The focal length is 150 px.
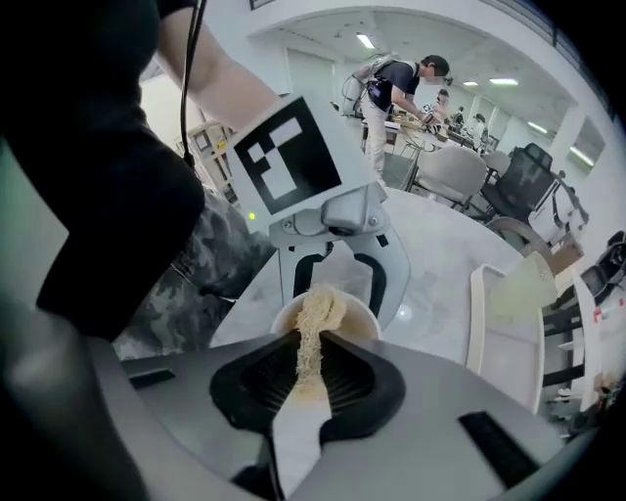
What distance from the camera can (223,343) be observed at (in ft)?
0.58

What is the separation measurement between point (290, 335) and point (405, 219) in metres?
0.30

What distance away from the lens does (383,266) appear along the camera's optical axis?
11.2 centimetres

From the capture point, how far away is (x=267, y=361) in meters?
0.06

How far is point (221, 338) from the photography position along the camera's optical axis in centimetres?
18.3

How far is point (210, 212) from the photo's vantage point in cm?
19.0

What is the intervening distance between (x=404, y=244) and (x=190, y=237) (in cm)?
33.2

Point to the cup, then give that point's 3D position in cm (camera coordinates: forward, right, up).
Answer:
[366,324], at (10.7, 4.2, -5.5)

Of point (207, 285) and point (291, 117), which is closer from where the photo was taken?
point (291, 117)

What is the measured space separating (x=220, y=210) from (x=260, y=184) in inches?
6.88

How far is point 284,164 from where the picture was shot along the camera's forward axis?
2.97 inches

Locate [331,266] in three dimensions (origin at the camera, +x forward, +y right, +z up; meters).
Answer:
(0.233, 0.029, -0.018)

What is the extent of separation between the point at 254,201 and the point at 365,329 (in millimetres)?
125

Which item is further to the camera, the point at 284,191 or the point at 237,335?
the point at 237,335

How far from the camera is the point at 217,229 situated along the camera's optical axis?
7.91 inches

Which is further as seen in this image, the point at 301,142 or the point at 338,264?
the point at 338,264

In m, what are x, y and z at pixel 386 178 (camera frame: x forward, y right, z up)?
(1.565, 0.890, 0.923)

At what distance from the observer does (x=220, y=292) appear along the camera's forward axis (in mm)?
249
